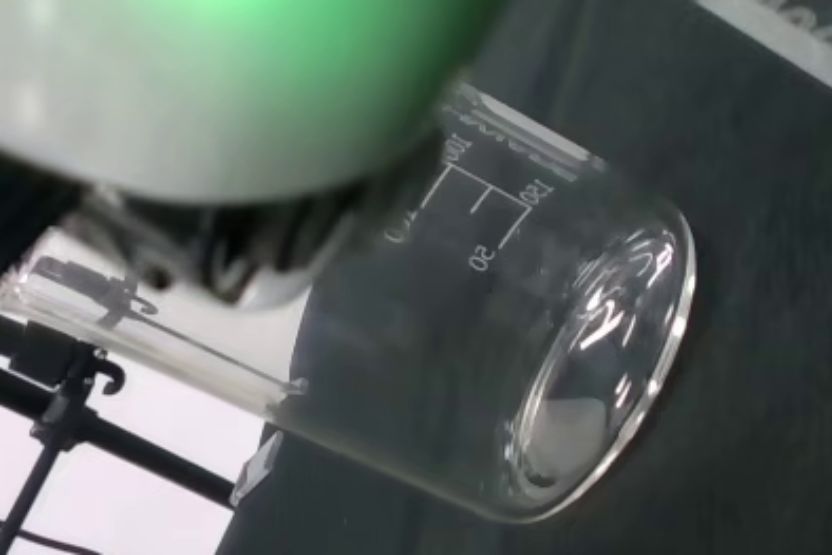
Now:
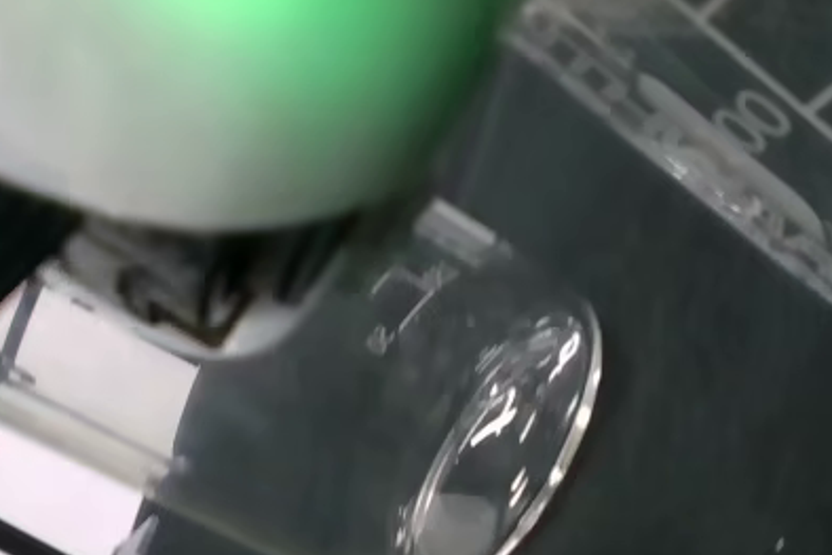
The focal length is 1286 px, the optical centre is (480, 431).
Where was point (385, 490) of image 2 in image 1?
[490, 406]
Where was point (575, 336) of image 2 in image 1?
[669, 246]
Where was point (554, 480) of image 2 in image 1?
[652, 390]
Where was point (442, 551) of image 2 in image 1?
[550, 461]
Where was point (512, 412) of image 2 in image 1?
[613, 321]
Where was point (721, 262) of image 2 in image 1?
[811, 168]
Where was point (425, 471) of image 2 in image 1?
[529, 386]
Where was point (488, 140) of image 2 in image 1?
[584, 46]
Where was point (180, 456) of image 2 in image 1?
[297, 380]
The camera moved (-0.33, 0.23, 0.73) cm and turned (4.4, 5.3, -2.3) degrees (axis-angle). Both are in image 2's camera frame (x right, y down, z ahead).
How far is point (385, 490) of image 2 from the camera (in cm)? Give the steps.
Same point in image 1: (490, 406)
Lens distortion: small
Corrected for the turn = (490, 406) rotated by (-4.4, -5.3, 2.3) degrees = (370, 503)
Parallax in x = 370 - 385 = -15 px
Pixels from centre = 370 - 480 = -110 px
Depth = (focal length * move right - pixels from centre * move ahead) / parallax = (1286 * (-0.33) - (-110) * 0.73) / (-15) = (-424.38 - (-80.3)) / (-15) = -344.08 / (-15) = 22.9 cm
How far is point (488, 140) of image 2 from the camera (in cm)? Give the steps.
Same point in image 1: (584, 46)
Lens distortion: small
Corrected for the turn = (584, 46) rotated by (-4.4, -5.3, 2.3) degrees = (477, 155)
Parallax in y = 155 - 140 = 15 px
Pixels from centre = 155 - 431 = -276 px
Depth = (focal length * move down - pixels from centre * move ahead) / parallax = (1286 * 0.23 - (-276) * 0.73) / 15 = (295.78 - (-201.48)) / 15 = 497.26 / 15 = 33.2 cm
